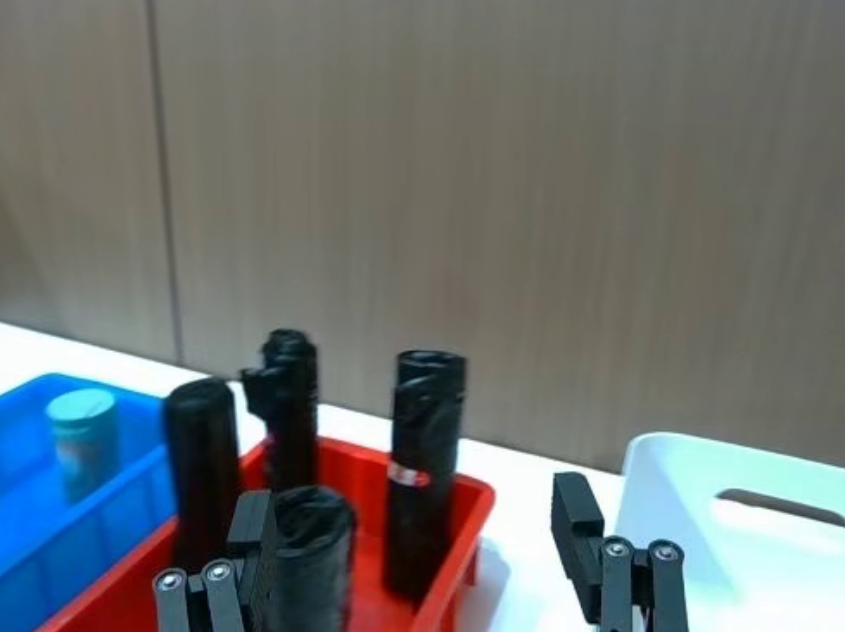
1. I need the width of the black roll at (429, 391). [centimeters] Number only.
4.1
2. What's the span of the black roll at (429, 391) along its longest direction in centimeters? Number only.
16.5
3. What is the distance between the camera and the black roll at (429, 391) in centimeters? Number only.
41.5
